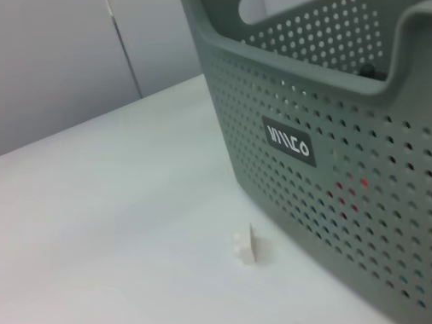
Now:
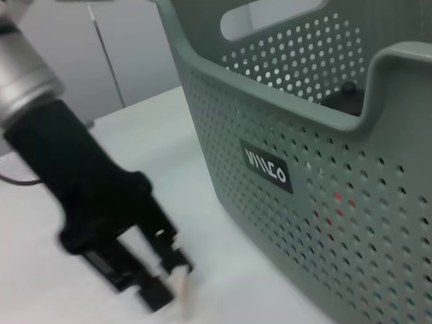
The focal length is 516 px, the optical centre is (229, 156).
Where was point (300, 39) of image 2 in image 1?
[317, 23]
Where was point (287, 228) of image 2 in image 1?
[309, 203]
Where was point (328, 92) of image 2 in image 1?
hidden
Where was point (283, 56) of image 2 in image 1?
[301, 40]
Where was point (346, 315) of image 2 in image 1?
[369, 286]
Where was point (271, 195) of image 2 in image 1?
[293, 171]
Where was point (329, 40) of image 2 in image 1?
[346, 23]
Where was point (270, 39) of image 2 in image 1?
[288, 23]
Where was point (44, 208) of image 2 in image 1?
[67, 194]
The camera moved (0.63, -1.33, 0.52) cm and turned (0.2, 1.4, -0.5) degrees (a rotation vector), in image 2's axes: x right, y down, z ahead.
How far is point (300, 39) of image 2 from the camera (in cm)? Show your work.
Same point in image 1: (317, 23)
Lens distortion: small
Without the rotation = (317, 23) rotated by (-0.2, -1.4, 0.5) degrees = (305, 26)
Parallax in y = 26 − 39 = -13 px
Pixels from centre = 26 − 156 = -130 px
Depth = (focal length × move down − pixels from centre × move ahead) ÷ parallax = (516 × (-1.33) − (-130) × 0.52) ÷ (-13) = (-686.28 − (-67.6)) ÷ (-13) = -618.68 ÷ (-13) = 47.6 cm
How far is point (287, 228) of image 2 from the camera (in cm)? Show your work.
Same point in image 1: (309, 203)
Lens distortion: small
Without the rotation = (309, 203) rotated by (-0.2, -1.4, 0.5) degrees = (296, 205)
Parallax in y = 205 − 228 = -23 px
Pixels from centre = 205 − 156 = 49 px
Depth = (focal length × move down − pixels from centre × move ahead) ÷ parallax = (516 × (-1.33) − 49 × 0.52) ÷ (-23) = (-686.28 − 25.48) ÷ (-23) = -711.76 ÷ (-23) = 30.9 cm
